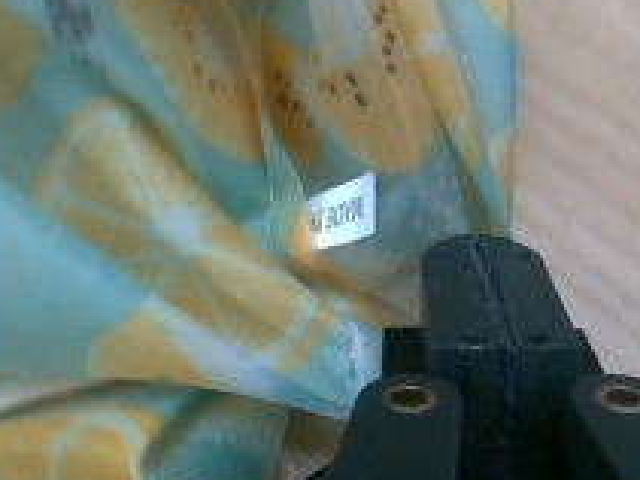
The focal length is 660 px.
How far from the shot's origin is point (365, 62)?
0.349 feet

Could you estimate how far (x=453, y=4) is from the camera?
0.367 ft

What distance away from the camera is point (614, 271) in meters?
0.117

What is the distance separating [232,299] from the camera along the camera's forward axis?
99 mm

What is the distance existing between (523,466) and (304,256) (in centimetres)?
4.8

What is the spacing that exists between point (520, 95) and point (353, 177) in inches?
1.88

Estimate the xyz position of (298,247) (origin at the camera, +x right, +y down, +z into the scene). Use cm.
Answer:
(-0.3, 0.1, 10.8)

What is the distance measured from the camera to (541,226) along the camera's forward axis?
11.9 cm

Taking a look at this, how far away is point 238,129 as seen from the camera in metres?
0.117

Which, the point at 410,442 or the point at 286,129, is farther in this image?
the point at 286,129

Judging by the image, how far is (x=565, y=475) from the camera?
0.072 metres

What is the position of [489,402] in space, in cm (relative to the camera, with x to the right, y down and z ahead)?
(2.0, 1.9, 7.6)

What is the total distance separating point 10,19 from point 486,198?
9.0 cm

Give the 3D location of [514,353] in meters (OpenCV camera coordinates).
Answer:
(0.023, 0.013, 0.075)

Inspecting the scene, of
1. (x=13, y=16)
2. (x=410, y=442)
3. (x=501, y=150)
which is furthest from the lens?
(x=13, y=16)

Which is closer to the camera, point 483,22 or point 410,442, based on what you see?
point 410,442

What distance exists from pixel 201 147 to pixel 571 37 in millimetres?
82

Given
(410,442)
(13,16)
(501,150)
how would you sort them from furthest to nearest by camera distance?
(13,16)
(501,150)
(410,442)

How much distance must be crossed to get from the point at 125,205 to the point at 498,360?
60 mm

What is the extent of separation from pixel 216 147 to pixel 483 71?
0.047m

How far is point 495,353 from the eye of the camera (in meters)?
0.076

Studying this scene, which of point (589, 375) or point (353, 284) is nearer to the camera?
point (589, 375)

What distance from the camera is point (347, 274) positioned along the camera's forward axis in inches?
4.24
